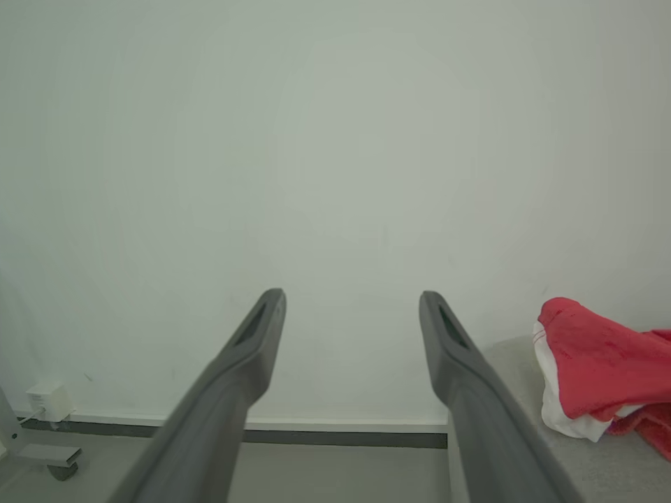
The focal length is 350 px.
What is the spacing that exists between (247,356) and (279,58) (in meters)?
0.607

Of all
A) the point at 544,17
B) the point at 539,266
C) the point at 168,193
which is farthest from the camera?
the point at 168,193

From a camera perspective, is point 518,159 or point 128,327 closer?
point 518,159

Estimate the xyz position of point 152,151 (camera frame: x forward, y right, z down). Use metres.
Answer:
(0.681, -0.344, -0.186)

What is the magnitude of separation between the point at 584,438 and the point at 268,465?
2.215ft

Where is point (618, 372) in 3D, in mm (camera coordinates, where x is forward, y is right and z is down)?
(247, 224, 95)

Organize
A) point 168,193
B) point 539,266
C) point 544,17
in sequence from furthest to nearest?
point 168,193 > point 539,266 > point 544,17

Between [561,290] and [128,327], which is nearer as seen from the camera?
[561,290]

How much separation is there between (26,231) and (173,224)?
1.269ft

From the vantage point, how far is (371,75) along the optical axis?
1.831 feet

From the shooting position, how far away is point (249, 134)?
0.628m

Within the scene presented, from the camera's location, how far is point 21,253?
0.824 meters

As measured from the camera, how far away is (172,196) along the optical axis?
0.695 meters

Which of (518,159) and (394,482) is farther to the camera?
(394,482)

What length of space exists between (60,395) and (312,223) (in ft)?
2.770

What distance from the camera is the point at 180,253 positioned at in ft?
2.372

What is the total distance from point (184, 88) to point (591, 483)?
769 mm

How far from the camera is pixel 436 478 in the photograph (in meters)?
0.632

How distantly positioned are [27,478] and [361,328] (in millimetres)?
897

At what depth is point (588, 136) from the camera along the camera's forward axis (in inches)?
19.83

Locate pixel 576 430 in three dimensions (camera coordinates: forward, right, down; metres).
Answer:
(0.277, 0.215, 0.159)

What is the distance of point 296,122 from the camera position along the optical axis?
60.4 centimetres

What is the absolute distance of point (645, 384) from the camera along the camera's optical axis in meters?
0.226
